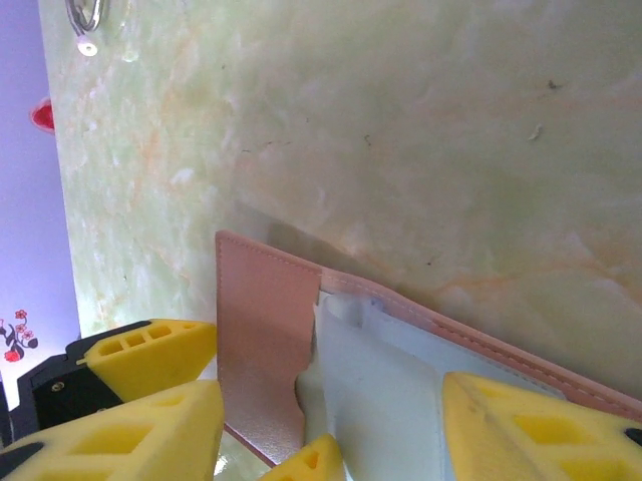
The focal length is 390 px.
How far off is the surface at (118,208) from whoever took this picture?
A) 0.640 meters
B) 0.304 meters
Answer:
B) 0.304 meters
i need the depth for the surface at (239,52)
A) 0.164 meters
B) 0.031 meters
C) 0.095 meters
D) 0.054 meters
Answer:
A) 0.164 meters
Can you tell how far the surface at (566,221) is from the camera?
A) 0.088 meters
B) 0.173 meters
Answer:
A) 0.088 meters
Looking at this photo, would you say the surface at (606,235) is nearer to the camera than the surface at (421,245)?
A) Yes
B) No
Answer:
A) Yes
